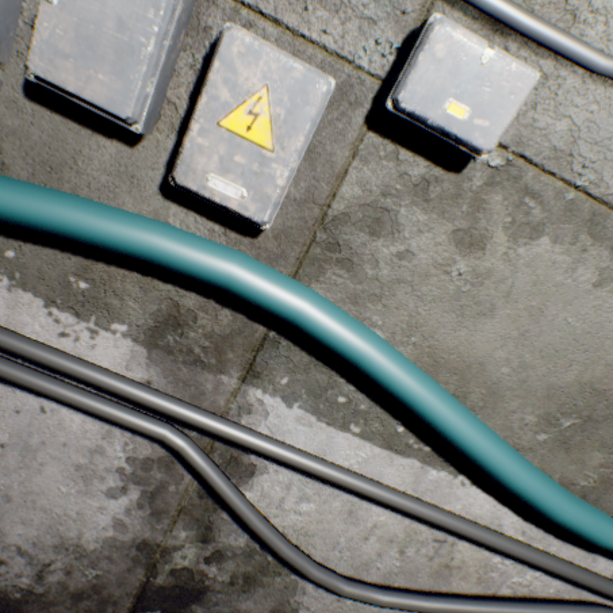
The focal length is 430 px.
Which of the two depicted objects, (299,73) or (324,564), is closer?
(299,73)

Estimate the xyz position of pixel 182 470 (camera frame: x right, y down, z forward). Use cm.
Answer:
(-44, 57, 146)

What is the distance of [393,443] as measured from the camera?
4.91 ft

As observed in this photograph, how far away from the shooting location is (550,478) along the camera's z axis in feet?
4.66

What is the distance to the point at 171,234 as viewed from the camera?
3.78ft

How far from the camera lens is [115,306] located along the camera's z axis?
4.32 ft

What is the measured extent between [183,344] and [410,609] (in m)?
1.24

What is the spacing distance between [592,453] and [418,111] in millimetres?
1315

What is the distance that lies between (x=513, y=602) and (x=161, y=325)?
1603mm

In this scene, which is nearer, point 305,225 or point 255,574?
point 305,225

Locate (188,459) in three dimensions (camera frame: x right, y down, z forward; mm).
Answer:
(-380, 491, 1348)

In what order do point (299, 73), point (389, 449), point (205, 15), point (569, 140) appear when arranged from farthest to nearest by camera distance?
point (389, 449), point (569, 140), point (205, 15), point (299, 73)

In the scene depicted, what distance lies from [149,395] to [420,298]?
2.93 ft

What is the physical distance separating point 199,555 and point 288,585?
36cm

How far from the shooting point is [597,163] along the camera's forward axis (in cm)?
124

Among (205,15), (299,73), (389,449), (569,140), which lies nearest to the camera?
(299,73)

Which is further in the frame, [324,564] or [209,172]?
[324,564]

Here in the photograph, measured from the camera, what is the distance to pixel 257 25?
3.66 ft

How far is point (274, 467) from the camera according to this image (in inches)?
58.5

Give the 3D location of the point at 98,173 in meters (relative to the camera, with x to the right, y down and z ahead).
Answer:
(-0.60, -0.38, 1.22)

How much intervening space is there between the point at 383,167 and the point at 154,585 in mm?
1663

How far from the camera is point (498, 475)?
1379mm

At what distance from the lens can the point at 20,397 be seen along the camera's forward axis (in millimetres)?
1360
